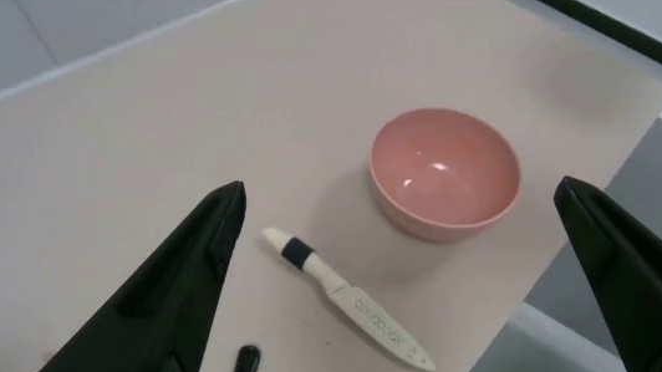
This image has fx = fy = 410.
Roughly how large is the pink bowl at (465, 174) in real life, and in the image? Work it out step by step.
Actual size ≈ 14.5 cm
Edges: (371, 174), (519, 174)
Size in pixels = 519 - 371 = 148 px
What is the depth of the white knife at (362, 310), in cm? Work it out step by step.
Actual size ≈ 20.0 cm
Edges: (273, 228), (429, 371)
Size in pixels = √((429 - 273)² + (371 - 228)²) = 212 px
Distance = focal length × actual size / size in pixels = 410 × 20.0 / 212 = 38.7 cm
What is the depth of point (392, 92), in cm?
56.1
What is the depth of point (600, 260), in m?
0.105
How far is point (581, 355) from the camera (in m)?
1.137
